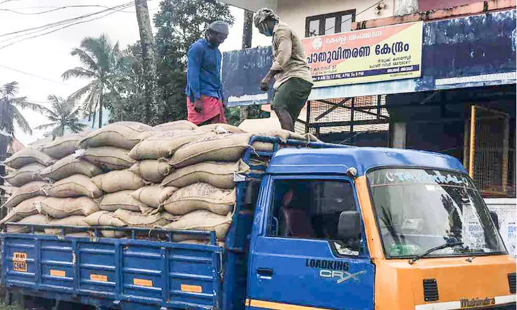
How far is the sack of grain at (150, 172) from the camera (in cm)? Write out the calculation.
Edges: (129, 170), (171, 168)
Actual size ≈ 38.1 cm
Apparent size = √((171 − 129)² + (170 − 168)²) = 42 px
Focal length ≈ 660 px
Distance from the camera = focal length × actual size / apparent size = 660 × 38.1 / 42 = 598.7 cm
